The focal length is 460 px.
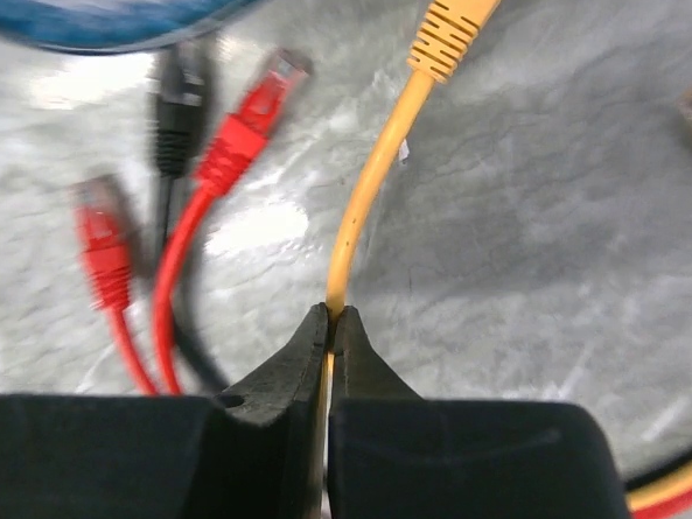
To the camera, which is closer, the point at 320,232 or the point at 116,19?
the point at 116,19

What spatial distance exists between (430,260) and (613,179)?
61mm

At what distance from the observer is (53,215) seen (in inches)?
6.31

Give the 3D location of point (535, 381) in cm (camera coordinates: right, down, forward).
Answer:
(7.3, 4.7, 17.6)

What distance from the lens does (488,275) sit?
0.514 ft

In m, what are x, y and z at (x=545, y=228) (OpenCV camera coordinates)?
(0.064, -0.010, 0.147)

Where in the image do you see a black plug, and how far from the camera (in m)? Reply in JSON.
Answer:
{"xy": [179, 95], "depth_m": 0.128}

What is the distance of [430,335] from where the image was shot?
0.17 metres

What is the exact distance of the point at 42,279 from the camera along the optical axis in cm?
17.3

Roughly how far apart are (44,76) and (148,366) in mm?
111

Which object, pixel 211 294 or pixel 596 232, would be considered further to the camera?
pixel 211 294

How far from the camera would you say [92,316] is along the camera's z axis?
179 mm

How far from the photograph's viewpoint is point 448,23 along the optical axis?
10.3 cm

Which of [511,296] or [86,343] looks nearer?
[511,296]

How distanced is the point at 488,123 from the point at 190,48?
0.09 m

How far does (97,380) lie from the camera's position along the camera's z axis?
0.20 m

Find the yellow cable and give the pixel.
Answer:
(365, 205)

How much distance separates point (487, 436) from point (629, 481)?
0.22 m

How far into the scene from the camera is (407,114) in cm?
11.4
